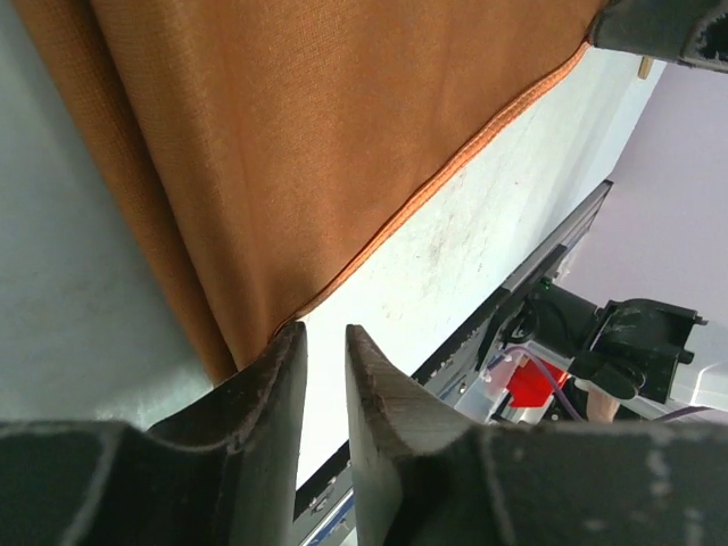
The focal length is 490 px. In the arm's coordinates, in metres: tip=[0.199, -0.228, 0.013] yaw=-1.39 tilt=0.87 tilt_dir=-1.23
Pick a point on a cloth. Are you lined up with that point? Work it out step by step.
Cloth: pixel (281, 118)
Spot straight below the gripper: (294, 318)
Gap right in the image ~ -0.004 m
Gap up in the image ~ 0.070 m
Image right, in the arm's axes = (cos(yaw), sin(yaw)) = (cos(-1.39), sin(-1.39)) = (0.180, -0.984)
Image up, in the arm's axes = (-sin(yaw), cos(yaw)) = (0.984, 0.180)
Move = gap right * image right + gap up * image up = -0.004 * (0.180, -0.984) + 0.070 * (0.984, 0.180) = (0.068, 0.017) m
Target = tip + move = (0.199, -0.228) + (0.068, 0.017) = (0.267, -0.211) m
Length of the move = sqrt(0.068**2 + 0.017**2) = 0.070 m
Lined up (within 0.02 m)? 0.070 >= 0.02, so no
